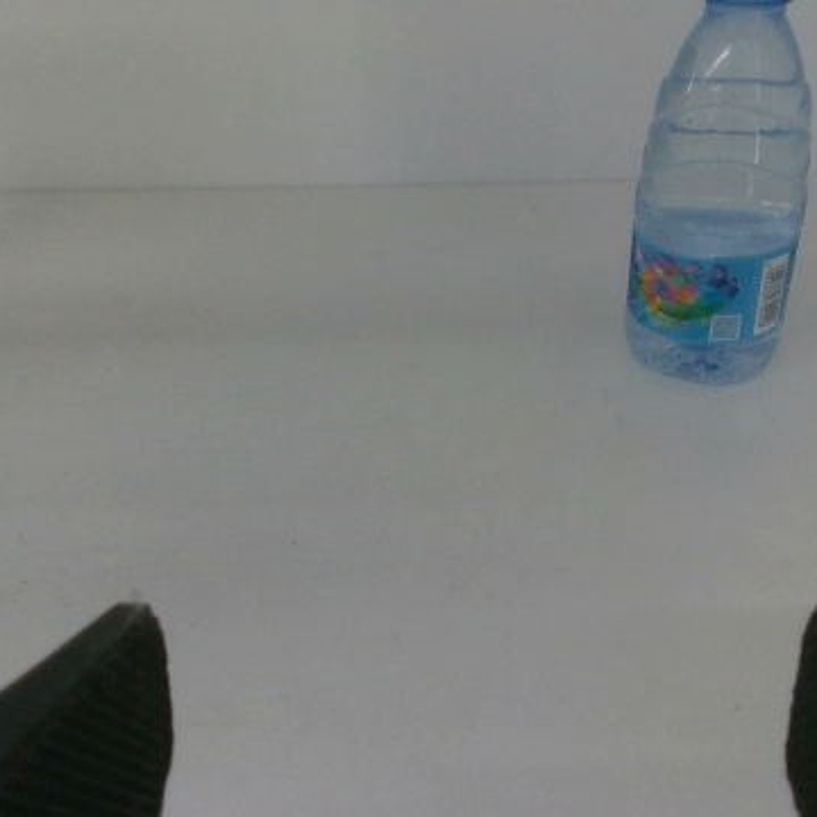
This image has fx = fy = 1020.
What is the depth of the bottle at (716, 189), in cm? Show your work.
True span ≈ 6.3 cm
Edge pixels: (639, 182), (804, 197)
Span in the image = √((804 - 639)² + (197 - 182)²) = 166 px
Distance from the camera = focal length · true span / span in the image = 1020 · 6.3 / 166 = 38.7 cm
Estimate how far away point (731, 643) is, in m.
0.322
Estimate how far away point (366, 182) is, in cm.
62.2
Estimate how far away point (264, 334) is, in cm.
48.0
